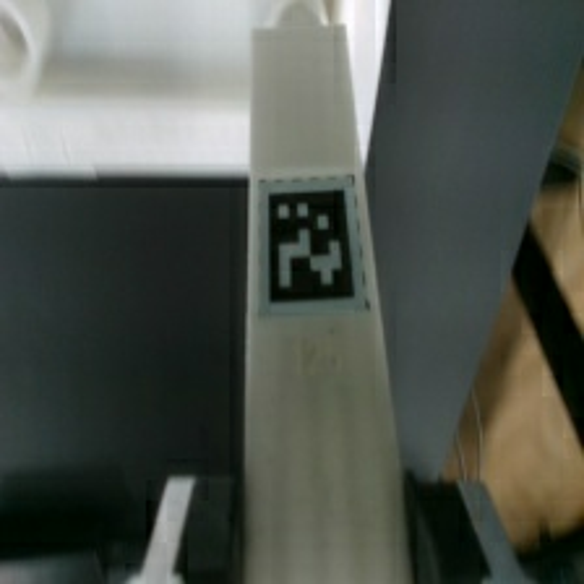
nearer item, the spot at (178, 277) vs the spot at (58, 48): the spot at (58, 48)
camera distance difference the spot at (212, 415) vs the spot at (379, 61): 14.0 cm
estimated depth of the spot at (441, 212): 32.8 cm
